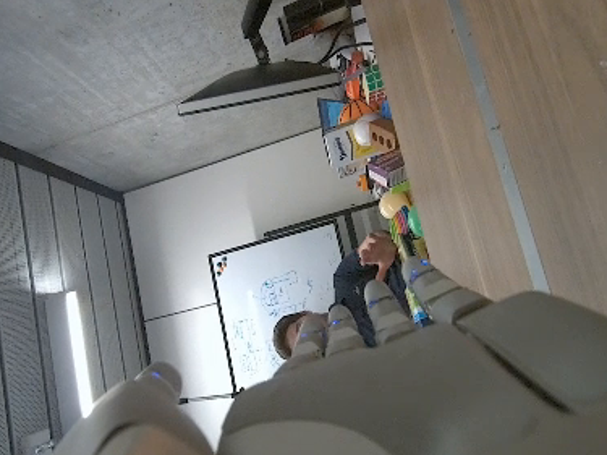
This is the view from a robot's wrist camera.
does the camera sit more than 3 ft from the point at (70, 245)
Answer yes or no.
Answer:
Yes.
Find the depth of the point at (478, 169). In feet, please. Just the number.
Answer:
1.0
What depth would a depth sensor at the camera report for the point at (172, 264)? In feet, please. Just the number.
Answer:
8.0
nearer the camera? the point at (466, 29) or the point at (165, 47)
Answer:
point at (466, 29)
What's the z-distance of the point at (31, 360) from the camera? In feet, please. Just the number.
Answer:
4.8
